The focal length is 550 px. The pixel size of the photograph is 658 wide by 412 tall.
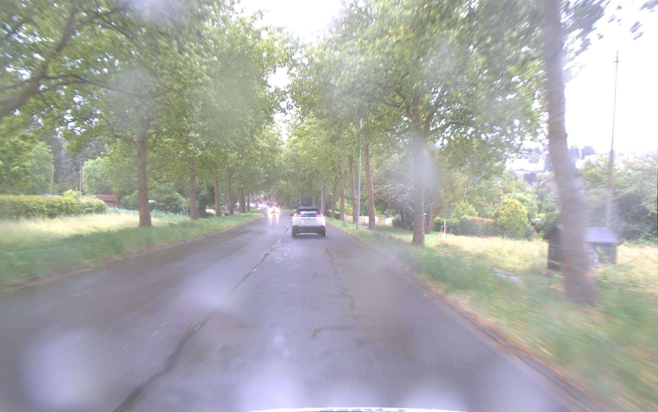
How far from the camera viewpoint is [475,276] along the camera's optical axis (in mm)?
10376

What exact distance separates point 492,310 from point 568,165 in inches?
120

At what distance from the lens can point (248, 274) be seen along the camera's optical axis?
1316 cm

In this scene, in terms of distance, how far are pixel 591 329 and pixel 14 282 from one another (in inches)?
378

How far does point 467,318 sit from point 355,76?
12307mm

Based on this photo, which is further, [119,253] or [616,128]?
[616,128]

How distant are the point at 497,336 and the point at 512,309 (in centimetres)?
109

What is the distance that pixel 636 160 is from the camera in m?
51.0

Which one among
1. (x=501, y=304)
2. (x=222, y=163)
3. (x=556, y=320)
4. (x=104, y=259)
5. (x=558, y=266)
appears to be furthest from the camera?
(x=222, y=163)

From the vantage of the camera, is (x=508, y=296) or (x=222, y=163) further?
(x=222, y=163)

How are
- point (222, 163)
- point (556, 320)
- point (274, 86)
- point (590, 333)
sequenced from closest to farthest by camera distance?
1. point (590, 333)
2. point (556, 320)
3. point (274, 86)
4. point (222, 163)

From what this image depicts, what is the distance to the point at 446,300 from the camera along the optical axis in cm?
960

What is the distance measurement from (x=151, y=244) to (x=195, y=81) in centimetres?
649

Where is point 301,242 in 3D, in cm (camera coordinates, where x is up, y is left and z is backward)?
(-191, 166, -2761)

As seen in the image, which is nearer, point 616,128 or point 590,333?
point 590,333

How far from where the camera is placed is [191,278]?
12098 millimetres

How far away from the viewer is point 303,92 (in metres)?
26.8

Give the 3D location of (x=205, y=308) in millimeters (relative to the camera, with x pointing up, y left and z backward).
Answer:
(-1537, 1957, -8410)

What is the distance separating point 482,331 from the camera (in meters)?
7.26

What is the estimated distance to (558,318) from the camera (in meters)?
7.48

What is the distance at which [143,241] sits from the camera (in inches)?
716

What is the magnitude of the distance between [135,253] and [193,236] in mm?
8659

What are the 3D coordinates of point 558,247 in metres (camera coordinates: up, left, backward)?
(-1.88, -10.01, -24.69)
